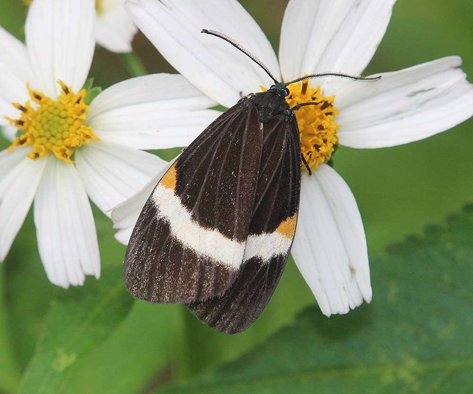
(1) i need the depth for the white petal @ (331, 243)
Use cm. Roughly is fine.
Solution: 9 centimetres.
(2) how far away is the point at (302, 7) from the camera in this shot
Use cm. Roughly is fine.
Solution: 9 centimetres.
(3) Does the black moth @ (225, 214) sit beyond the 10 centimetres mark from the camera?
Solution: No.
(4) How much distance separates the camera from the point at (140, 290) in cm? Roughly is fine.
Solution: 8 centimetres.
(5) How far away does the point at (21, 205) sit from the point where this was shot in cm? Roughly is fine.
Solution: 10 centimetres.
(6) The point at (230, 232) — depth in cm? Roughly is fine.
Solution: 8 centimetres.
